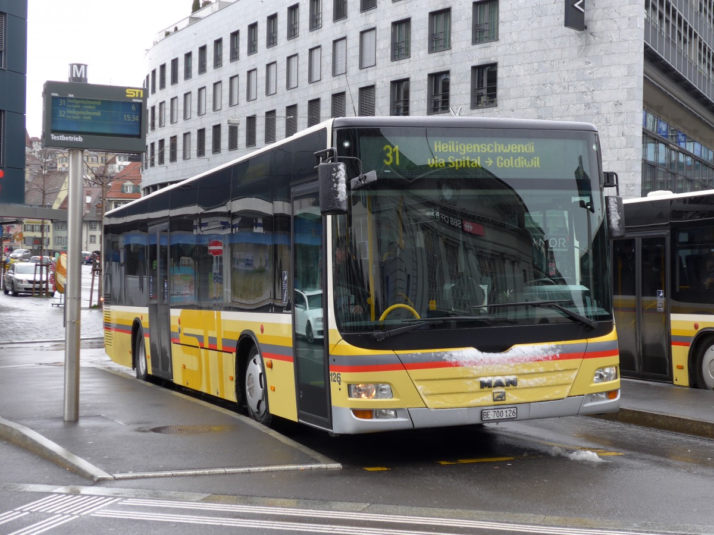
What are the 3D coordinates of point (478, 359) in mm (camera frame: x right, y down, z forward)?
(980, 749, 8109)

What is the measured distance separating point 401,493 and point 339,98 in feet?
143

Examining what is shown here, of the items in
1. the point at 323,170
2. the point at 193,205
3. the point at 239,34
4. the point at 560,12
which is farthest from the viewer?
the point at 239,34

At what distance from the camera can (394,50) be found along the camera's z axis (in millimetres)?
45188

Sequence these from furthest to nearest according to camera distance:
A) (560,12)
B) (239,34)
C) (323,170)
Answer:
(239,34) → (560,12) → (323,170)

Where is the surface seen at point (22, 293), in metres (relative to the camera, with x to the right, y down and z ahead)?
(-17.66, 1.37, 52.88)

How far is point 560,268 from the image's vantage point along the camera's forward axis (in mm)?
8352

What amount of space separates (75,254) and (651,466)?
577 centimetres

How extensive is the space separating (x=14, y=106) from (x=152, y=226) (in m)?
25.5

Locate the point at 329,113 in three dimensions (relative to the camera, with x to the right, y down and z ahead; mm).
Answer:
(-1373, -7635, 49750)

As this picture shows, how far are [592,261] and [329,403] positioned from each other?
8.30 feet

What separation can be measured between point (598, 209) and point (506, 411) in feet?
6.37

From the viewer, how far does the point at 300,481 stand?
7.52 m

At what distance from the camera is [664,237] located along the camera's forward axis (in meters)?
14.1

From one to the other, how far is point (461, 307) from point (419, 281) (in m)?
0.43

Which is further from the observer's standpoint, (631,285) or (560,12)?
(560,12)

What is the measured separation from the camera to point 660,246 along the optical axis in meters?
14.2

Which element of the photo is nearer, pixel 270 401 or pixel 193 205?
pixel 270 401

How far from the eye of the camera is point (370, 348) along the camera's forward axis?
789 cm

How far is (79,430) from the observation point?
31.7 ft

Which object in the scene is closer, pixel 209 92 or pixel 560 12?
pixel 560 12

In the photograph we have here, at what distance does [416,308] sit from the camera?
7984 mm

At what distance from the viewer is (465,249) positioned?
8.08 m
